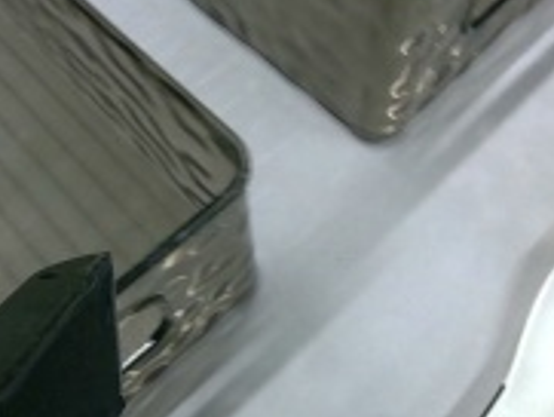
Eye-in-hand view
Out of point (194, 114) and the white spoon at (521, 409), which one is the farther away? The white spoon at (521, 409).
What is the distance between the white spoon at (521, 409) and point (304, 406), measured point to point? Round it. 6 cm.
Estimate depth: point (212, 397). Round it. 20 cm.
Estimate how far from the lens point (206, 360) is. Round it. 20 cm.
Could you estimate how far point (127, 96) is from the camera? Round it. 19 cm.
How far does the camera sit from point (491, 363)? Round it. 20 cm.
